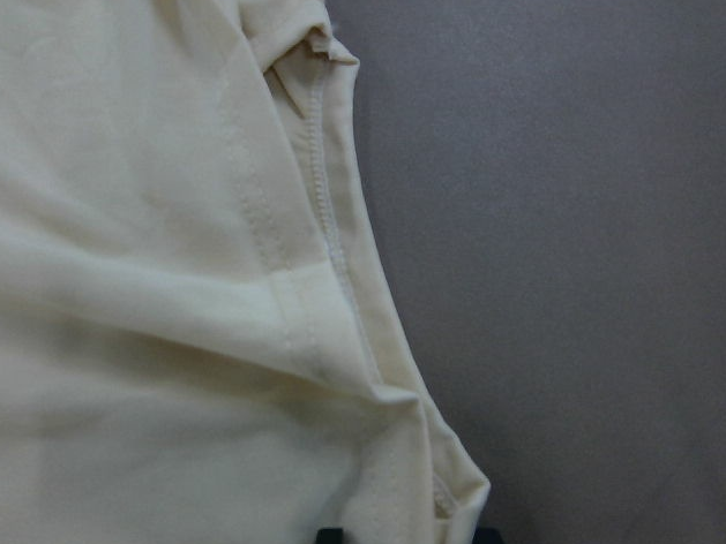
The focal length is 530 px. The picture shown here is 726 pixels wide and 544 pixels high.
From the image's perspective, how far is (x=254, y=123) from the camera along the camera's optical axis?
6.94 inches

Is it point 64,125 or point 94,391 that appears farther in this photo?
point 64,125

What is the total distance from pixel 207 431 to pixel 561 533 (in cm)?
10.6

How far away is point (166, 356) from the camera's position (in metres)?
0.16

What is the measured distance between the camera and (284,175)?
171mm

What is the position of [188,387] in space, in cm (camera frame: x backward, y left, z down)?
(-16.0, 5.2, 3.5)

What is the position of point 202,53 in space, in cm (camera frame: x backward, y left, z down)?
(-18.7, 5.6, -7.7)

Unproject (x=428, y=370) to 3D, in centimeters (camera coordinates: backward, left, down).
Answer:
(-16.7, -2.1, 3.1)

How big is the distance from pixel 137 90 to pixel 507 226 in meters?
0.14

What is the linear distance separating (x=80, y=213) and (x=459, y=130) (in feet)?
0.43

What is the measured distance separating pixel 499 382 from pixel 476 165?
0.07 metres

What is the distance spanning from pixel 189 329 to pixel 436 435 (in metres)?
0.08

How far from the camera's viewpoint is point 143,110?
0.598 ft

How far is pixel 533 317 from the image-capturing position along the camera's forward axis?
17.1 cm

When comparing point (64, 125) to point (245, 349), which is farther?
point (64, 125)

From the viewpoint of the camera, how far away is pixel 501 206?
0.18 m

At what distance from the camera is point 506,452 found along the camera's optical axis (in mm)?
160

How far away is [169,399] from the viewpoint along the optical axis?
15.9 centimetres

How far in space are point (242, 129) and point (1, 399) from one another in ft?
0.37

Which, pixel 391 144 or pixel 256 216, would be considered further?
pixel 391 144

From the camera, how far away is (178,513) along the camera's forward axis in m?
0.15
